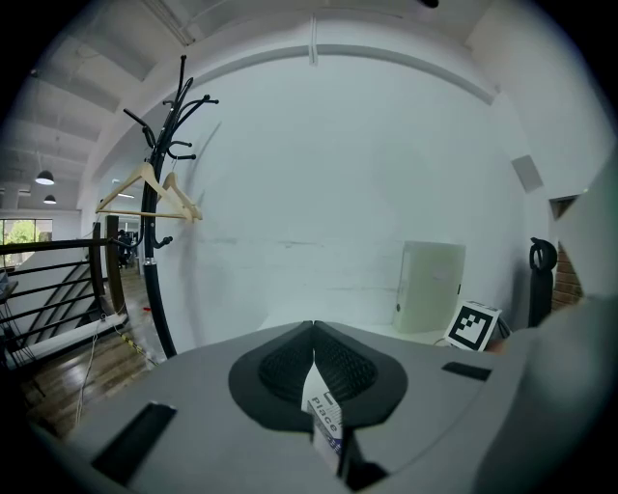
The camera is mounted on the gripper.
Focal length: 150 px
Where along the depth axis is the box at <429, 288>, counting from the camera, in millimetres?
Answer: 405 mm
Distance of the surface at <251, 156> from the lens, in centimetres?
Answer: 50.5 cm
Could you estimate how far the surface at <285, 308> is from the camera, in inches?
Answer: 20.3 in
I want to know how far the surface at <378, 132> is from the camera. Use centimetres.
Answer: 45.2 cm
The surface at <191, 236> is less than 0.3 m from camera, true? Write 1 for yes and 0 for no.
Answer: 0
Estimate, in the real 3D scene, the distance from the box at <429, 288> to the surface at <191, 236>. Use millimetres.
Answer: 966 mm
